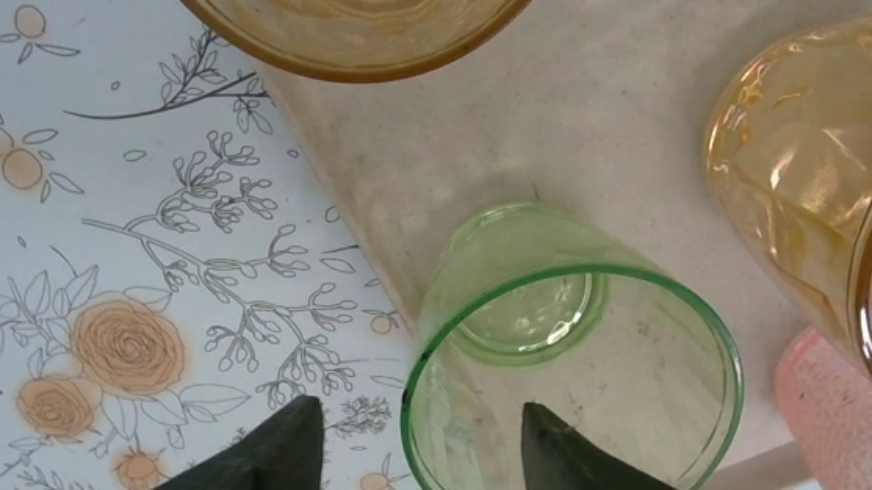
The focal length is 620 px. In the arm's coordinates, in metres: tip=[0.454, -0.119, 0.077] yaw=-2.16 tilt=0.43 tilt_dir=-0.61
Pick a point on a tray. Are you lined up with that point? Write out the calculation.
Tray: at (656, 116)
Where the gripper would land: (420, 411)
Error right in the image ≈ 0.069 m
Error up in the image ≈ 0.062 m
Image right, in the arm's axes = (cos(yaw), sin(yaw)) = (cos(-2.16), sin(-2.16)) = (-0.556, -0.831)
Image up, in the arm's axes = (-sin(yaw), cos(yaw)) = (0.831, -0.556)
Move = error right * image right + error up * image up = 0.069 * (-0.556, -0.831) + 0.062 * (0.831, -0.556) = (0.013, -0.092) m
Goal = tip + move = (0.454, -0.119) + (0.013, -0.092) = (0.467, -0.211) m
Length of the move = sqrt(0.013^2 + (-0.092)^2) = 0.093 m
Lined up (within 0.02 m)? 0.093 >= 0.02, so no
